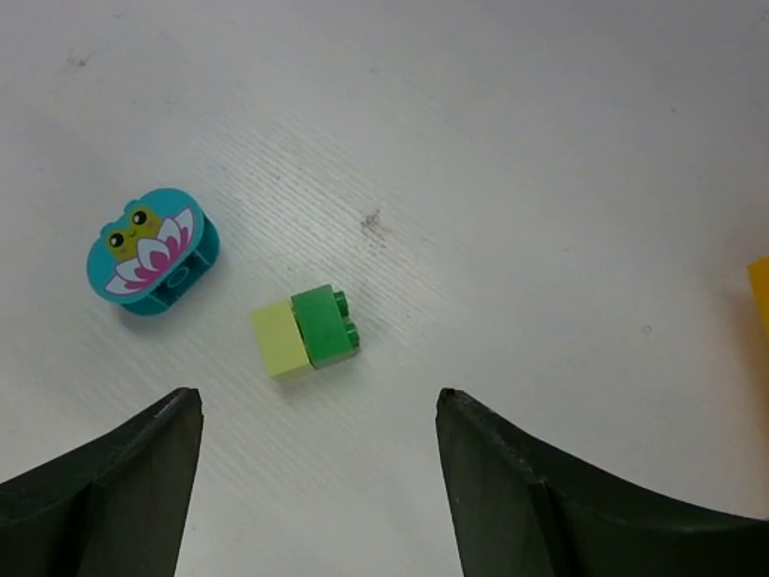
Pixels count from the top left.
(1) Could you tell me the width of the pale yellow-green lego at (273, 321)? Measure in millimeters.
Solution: 19 millimeters
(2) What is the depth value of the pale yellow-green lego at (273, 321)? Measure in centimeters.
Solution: 26.1 centimeters
